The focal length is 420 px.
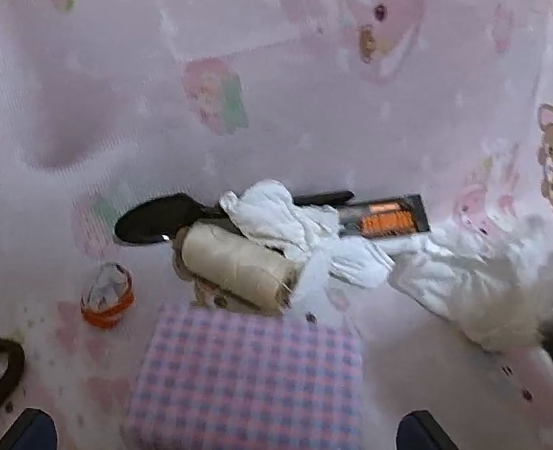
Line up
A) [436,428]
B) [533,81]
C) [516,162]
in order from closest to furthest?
[436,428]
[533,81]
[516,162]

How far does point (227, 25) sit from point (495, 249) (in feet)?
0.456

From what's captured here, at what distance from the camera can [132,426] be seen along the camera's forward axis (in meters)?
0.104

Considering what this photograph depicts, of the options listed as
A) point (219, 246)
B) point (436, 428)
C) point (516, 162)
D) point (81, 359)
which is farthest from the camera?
point (516, 162)

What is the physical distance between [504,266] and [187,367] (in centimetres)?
13.1

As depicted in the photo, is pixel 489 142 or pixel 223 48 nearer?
pixel 223 48

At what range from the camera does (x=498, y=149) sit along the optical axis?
217 millimetres

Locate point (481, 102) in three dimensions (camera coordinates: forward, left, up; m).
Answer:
(0.195, -0.109, 0.068)

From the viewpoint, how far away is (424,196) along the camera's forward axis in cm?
22.3

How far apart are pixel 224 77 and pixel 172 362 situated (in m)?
0.112

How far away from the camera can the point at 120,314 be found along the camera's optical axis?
0.163 m

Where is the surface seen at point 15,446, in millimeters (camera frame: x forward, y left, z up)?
(70, 59, -49)

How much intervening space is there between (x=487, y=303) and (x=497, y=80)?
0.383 feet

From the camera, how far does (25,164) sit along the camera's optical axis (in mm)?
161

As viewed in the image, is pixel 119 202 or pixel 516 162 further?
pixel 516 162

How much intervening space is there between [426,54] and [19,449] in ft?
0.671

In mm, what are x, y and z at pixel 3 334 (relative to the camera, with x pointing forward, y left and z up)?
(149, 120, -45)

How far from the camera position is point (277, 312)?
0.581 ft

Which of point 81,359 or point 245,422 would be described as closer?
point 245,422

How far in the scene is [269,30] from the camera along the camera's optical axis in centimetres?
15.2

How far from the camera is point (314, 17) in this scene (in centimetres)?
15.0

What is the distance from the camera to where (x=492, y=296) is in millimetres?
161

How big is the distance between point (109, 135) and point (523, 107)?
225mm
